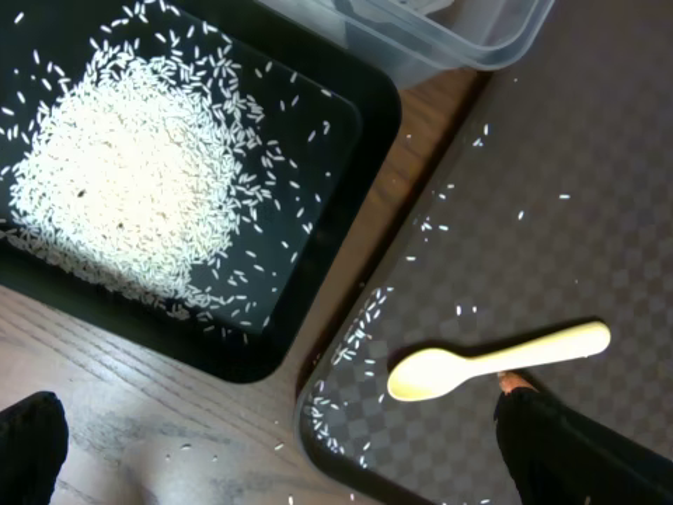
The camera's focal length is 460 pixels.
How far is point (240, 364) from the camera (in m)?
0.27
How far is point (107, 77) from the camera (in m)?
0.26
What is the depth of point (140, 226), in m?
0.27
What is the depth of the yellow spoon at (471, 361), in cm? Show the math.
Actual size ~ 15.3 cm
Edges: (387, 385), (606, 325)
Size in the image = sqrt((606 - 387)**2 + (385 - 325)**2) = 227 px
Depth = focal length * actual size / size in the image = 460 * 15.3 / 227 = 31.0 cm
